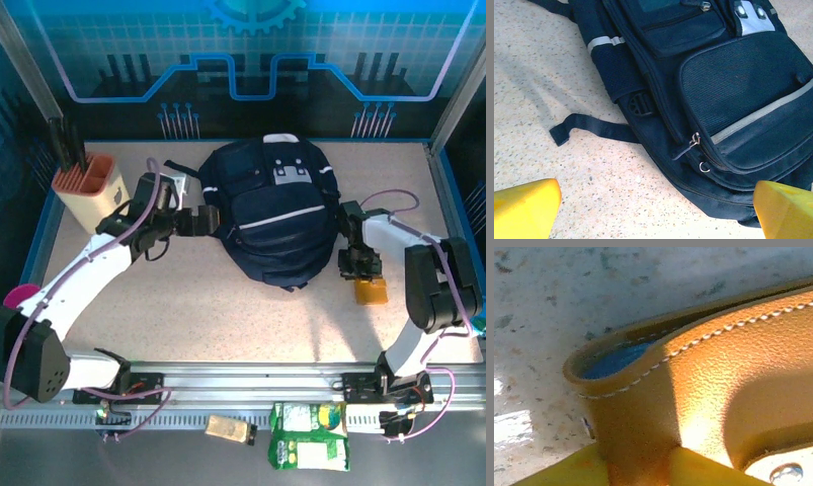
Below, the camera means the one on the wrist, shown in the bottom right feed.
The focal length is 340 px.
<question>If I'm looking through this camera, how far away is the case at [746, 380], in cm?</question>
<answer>About 8.7 cm.</answer>
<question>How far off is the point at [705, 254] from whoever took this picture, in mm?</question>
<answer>About 80 mm.</answer>
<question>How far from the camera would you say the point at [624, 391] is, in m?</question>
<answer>About 0.074 m.</answer>
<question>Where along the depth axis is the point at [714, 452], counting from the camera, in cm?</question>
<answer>About 9.4 cm.</answer>
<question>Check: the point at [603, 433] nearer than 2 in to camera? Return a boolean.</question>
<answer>False</answer>
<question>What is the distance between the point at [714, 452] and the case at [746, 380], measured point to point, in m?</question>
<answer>About 0.022 m.</answer>
